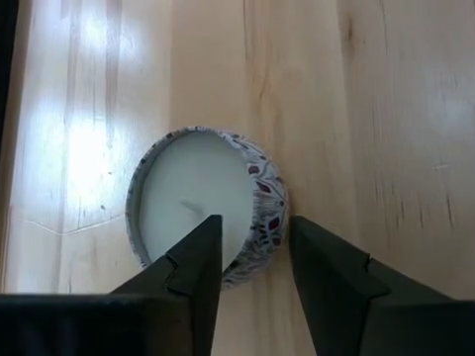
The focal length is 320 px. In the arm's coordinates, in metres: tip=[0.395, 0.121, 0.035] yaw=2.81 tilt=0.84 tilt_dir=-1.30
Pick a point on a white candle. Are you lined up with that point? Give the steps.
White candle: at (206, 208)
Going straight down, the gripper lands at: (257, 236)
Offset right in the picture ≈ -0.017 m
Offset up in the picture ≈ 0.011 m
Picture right, in the arm's axes = (cos(yaw), sin(yaw)) = (cos(2.81), sin(2.81)) = (-0.946, 0.326)
Picture up, in the arm's axes = (-sin(yaw), cos(yaw)) = (-0.326, -0.946)
Move = offset right × picture right + offset up × picture up = -0.017 × (-0.946, 0.326) + 0.011 × (-0.326, -0.946) = (0.012, -0.016) m
Target = tip + move = (0.395, 0.121) + (0.012, -0.016) = (0.407, 0.105) m
Length of the move = √(0.012² + (-0.016)²) = 0.02000 m
Lined up (within 0.02 m)? 0.02000 ≥ 0.02, so no
